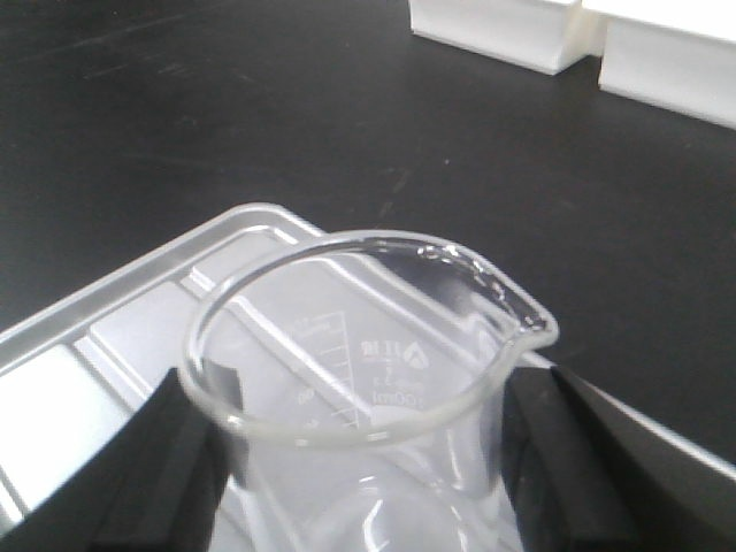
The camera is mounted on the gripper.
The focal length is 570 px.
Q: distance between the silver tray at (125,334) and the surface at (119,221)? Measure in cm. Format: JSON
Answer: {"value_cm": 8.7}
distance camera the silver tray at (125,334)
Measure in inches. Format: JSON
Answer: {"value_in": 8.3}
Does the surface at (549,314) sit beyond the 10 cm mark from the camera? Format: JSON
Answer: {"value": true}
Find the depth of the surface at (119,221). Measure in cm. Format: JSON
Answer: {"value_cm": 27.7}
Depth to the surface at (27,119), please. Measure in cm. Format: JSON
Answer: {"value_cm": 36.0}
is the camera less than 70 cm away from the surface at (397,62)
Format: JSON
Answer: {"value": true}
